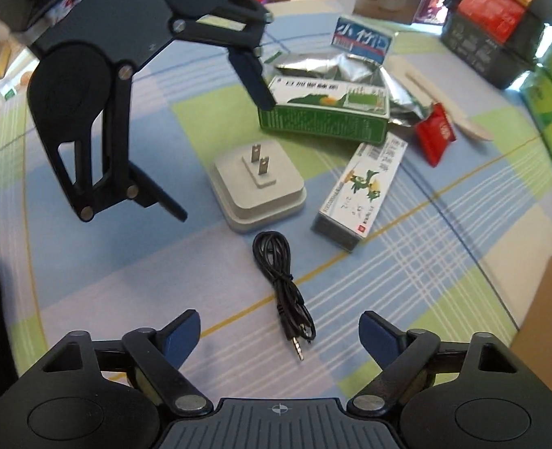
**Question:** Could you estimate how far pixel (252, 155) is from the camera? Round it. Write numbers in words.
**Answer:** eight inches

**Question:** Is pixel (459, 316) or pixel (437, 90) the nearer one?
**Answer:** pixel (459, 316)

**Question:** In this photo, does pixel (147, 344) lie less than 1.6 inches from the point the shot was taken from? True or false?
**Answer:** false

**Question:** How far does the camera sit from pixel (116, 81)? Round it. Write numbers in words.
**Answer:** five inches

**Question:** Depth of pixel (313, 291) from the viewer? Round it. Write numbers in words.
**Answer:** eight inches

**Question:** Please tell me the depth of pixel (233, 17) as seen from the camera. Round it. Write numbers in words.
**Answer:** six inches

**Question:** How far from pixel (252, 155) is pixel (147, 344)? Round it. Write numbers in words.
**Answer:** six inches

